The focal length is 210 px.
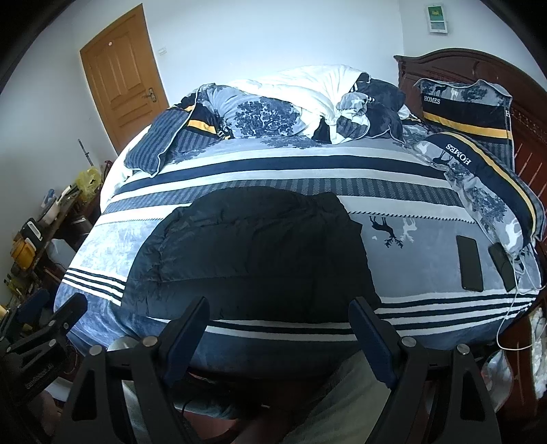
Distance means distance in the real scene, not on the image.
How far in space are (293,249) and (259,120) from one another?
753 mm

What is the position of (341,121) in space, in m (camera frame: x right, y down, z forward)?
(0.274, -0.513, 0.776)

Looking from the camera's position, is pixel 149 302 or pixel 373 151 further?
pixel 373 151

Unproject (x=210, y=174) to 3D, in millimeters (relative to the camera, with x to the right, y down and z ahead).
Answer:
(-264, -258, 767)

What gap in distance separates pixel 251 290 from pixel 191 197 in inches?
17.78

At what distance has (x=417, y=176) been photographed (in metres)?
0.608

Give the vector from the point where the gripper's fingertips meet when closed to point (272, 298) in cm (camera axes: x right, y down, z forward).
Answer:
(-1.0, 6.8, 23.9)

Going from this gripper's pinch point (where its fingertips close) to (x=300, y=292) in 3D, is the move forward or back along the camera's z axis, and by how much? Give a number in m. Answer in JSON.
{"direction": "forward", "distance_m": 0.240}

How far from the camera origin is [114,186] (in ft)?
3.069

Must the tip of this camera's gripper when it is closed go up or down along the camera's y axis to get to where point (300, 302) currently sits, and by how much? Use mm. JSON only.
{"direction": "down", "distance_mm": 72}

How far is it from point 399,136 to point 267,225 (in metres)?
0.817

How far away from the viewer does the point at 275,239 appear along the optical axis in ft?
1.368

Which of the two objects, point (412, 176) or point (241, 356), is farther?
point (412, 176)

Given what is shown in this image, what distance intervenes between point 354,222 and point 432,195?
0.352 m

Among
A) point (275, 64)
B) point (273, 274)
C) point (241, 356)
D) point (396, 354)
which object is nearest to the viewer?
point (396, 354)

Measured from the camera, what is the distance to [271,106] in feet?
2.734

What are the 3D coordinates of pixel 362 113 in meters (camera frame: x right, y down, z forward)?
(0.371, -0.555, 0.753)

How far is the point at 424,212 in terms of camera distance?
1.628ft

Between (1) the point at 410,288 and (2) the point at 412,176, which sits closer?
(1) the point at 410,288

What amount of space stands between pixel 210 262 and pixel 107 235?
561 millimetres

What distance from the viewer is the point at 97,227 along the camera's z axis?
689 mm

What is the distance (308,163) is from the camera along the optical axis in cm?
71.3

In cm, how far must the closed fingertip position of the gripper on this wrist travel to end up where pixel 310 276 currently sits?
26.1

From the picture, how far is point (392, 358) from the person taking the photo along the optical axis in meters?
0.065

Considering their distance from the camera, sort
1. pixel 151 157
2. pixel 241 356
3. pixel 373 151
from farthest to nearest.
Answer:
pixel 151 157
pixel 373 151
pixel 241 356

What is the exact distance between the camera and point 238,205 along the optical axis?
0.460 m

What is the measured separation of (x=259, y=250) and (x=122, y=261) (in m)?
0.449
